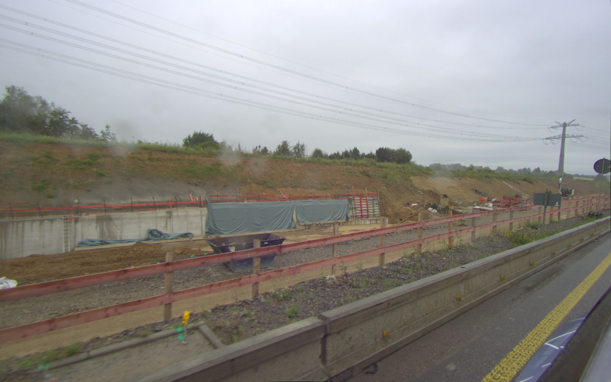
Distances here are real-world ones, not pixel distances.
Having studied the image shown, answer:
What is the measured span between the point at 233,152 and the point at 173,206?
46.9 feet

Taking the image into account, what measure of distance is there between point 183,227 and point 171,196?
3.82m

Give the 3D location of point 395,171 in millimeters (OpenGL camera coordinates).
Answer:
(17513, 2842, -58713)

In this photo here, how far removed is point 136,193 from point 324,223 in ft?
64.0

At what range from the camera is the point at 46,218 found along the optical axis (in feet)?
73.8

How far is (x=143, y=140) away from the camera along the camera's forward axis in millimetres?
36694

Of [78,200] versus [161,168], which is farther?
[161,168]

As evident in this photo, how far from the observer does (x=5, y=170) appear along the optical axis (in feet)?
83.5

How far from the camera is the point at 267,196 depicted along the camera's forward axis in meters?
36.2

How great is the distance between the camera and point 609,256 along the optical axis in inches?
282

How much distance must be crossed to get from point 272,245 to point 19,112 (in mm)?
38549

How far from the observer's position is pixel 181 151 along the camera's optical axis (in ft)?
121

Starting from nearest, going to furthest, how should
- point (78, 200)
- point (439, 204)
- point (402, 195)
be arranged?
point (78, 200) → point (439, 204) → point (402, 195)

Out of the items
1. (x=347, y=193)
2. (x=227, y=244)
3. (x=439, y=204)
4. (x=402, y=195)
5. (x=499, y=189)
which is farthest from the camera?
(x=499, y=189)

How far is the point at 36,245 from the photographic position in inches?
865

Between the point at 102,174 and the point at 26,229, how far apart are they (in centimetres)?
819

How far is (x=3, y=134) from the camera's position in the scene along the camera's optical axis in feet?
96.4

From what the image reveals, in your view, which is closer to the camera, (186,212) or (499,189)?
(186,212)

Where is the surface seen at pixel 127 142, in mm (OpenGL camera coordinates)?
(-19219, 4781, -34882)

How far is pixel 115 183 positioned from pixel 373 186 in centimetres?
3571

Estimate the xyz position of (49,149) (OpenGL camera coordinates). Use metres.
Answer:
(-23.20, 3.32, -29.07)

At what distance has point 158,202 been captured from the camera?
27540mm

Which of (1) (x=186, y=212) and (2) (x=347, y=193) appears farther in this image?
(2) (x=347, y=193)
